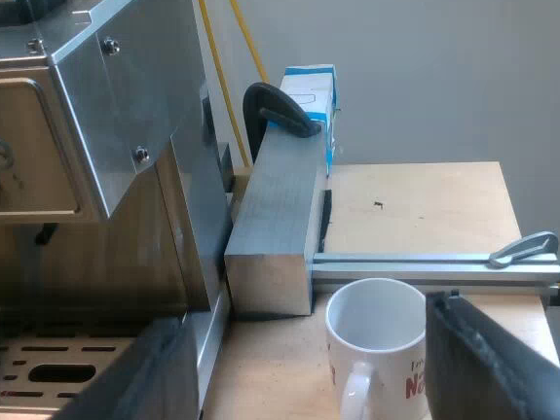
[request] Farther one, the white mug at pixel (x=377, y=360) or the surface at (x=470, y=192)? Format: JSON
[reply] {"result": "surface at (x=470, y=192)"}
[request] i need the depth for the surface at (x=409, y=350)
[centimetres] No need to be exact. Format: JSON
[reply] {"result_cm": 42}
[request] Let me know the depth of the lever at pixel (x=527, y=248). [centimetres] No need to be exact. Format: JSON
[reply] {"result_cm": 57}
